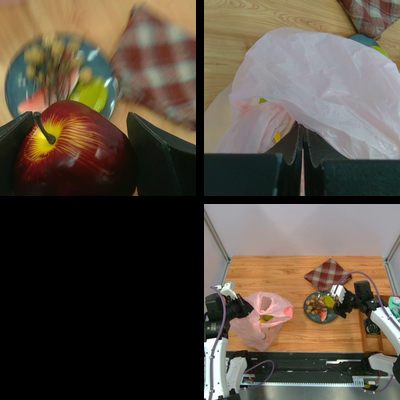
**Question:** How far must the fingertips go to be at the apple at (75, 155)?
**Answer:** That's about 5.9 centimetres.

